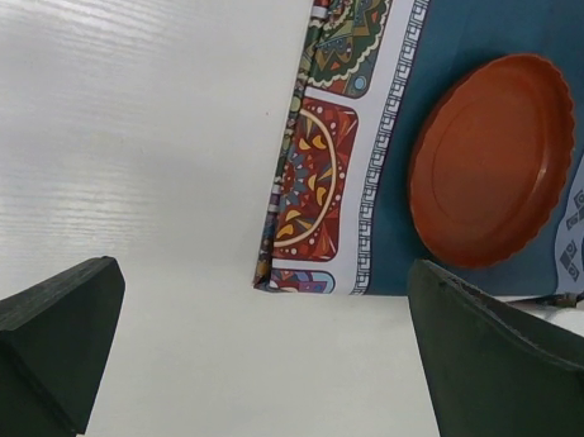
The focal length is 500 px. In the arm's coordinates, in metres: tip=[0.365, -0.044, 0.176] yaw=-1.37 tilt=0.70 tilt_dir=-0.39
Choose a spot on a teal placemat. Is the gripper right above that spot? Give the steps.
Teal placemat: pixel (475, 18)
Spot straight below the gripper: (153, 157)
Offset right in the image: about 0.239 m
Offset up in the image: about 0.083 m
Image right, in the arm's axes = (cos(yaw), sin(yaw)) = (cos(-1.37), sin(-1.37)) = (0.199, -0.980)
Image up, in the arm's axes = (-sin(yaw), cos(yaw)) = (0.980, 0.199)
Move = offset right * image right + offset up * image up = 0.239 * (0.199, -0.980) + 0.083 * (0.980, 0.199) = (0.129, -0.218) m
Goal = tip + move = (0.365, -0.044) + (0.129, -0.218) = (0.494, -0.262) m
Distance to move = sqrt(0.129^2 + (-0.218)^2) = 0.253 m
Lined up (within 0.02 m)? 0.253 >= 0.02, so no
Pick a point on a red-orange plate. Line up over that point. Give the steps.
Red-orange plate: pixel (490, 157)
Spot straight below the gripper: (153, 157)
Offset right in the image: about 0.274 m
Offset up in the image: about -0.024 m
Image right, in the arm's axes = (cos(yaw), sin(yaw)) = (cos(-1.37), sin(-1.37)) = (0.199, -0.980)
Image up, in the arm's axes = (-sin(yaw), cos(yaw)) = (0.980, 0.199)
Move = offset right * image right + offset up * image up = 0.274 * (0.199, -0.980) + (-0.024) * (0.980, 0.199) = (0.031, -0.273) m
Goal = tip + move = (0.365, -0.044) + (0.031, -0.273) = (0.396, -0.317) m
Distance to move = sqrt(0.031^2 + (-0.273)^2) = 0.275 m
Lined up before moving (within 0.02 m)? 0.275 >= 0.02, so no
